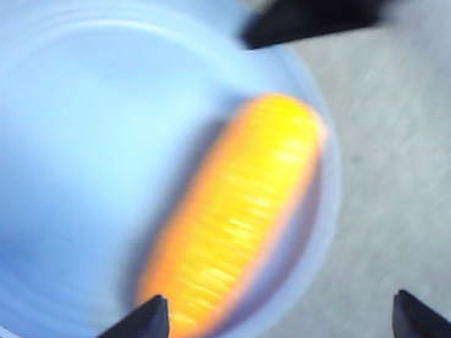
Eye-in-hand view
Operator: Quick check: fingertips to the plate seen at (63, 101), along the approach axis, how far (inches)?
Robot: approximately 7.5 inches
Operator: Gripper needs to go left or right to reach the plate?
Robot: left
